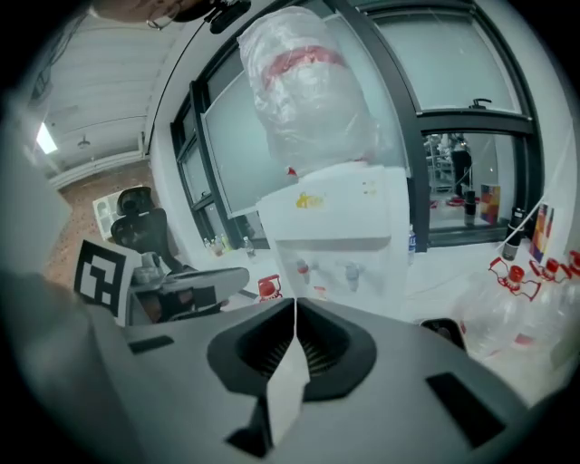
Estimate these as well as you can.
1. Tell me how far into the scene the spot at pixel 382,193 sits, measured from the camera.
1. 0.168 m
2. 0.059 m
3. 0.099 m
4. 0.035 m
1
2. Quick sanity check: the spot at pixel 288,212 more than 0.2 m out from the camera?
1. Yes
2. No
1
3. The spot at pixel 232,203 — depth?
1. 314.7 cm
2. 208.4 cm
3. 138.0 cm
3
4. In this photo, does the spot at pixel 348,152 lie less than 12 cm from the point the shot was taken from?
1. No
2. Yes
1
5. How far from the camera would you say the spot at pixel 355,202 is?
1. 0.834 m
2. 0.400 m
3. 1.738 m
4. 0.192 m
4
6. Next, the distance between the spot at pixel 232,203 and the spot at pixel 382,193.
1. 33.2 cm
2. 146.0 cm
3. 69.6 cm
2
